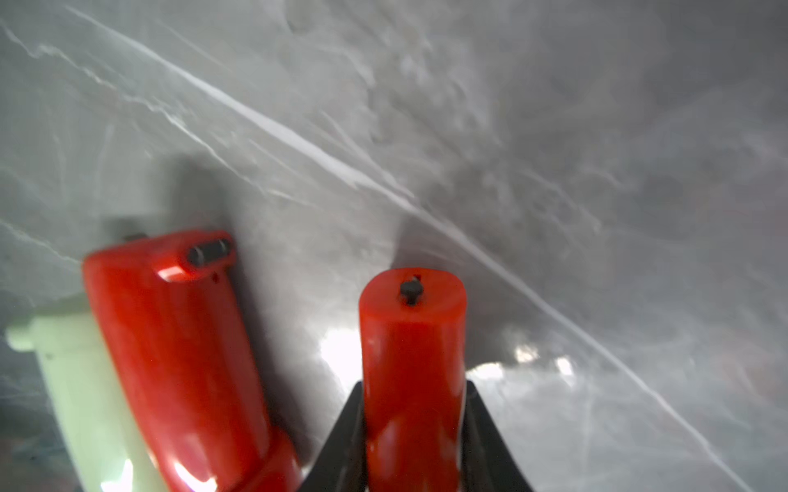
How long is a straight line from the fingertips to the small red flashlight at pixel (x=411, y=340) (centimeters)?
4.1 cm

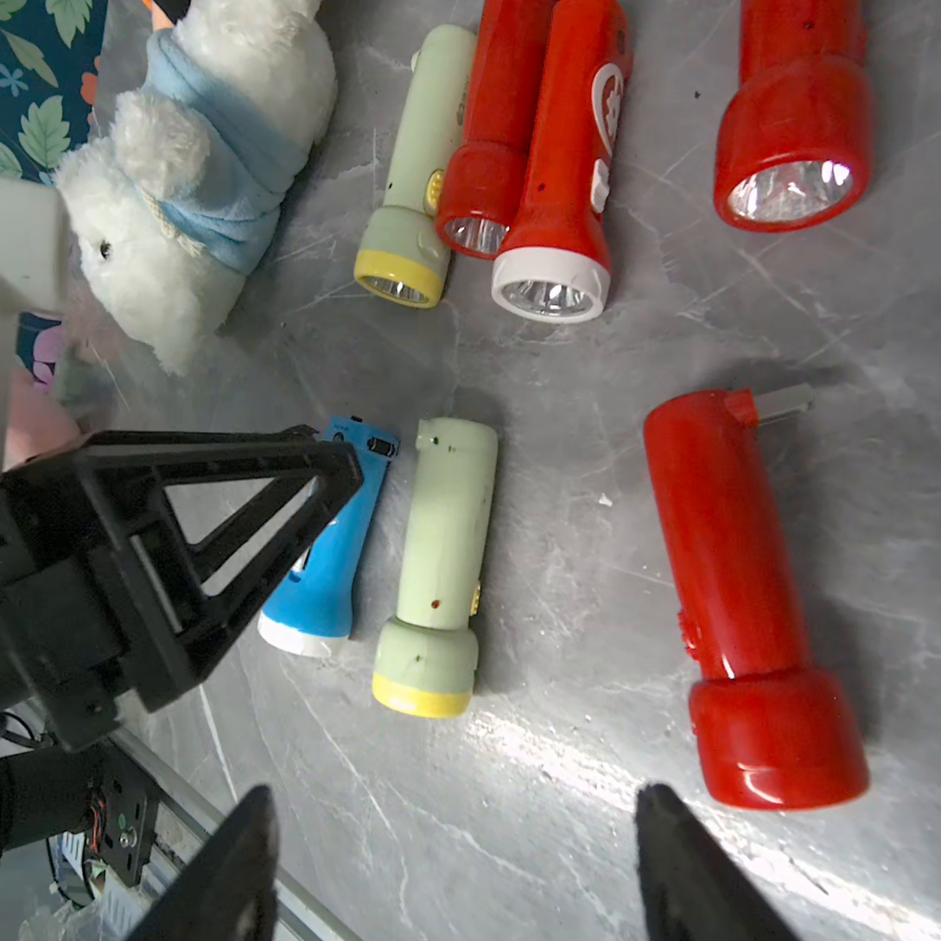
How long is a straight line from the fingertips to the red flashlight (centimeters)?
12.6 cm

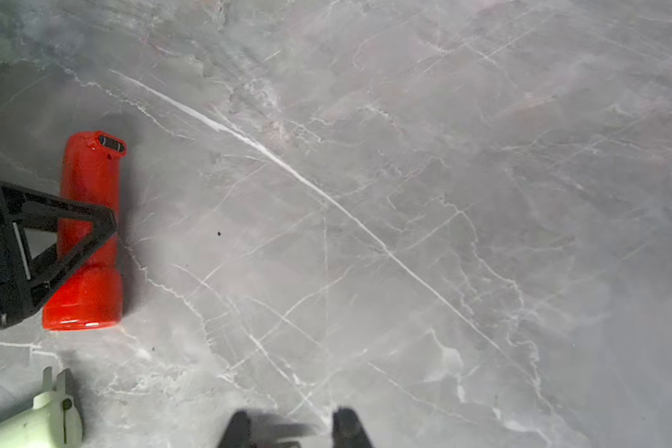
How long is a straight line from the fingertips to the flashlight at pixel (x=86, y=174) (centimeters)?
24.2 cm

